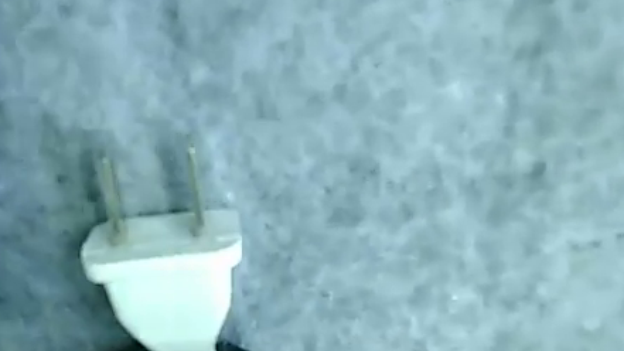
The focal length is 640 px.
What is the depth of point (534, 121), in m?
0.096
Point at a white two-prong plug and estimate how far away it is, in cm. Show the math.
Position in the image: (164, 268)
Endpoints: (84, 266), (231, 294)
Size in the image = sqrt((231 - 84)^2 + (294 - 266)^2) = 150 px
Real size ≈ 2.4 cm
Depth = focal length * real size / size in the image = 640 * 2.4 / 150 = 10.2 cm
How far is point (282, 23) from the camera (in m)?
0.092
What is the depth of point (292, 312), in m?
0.113
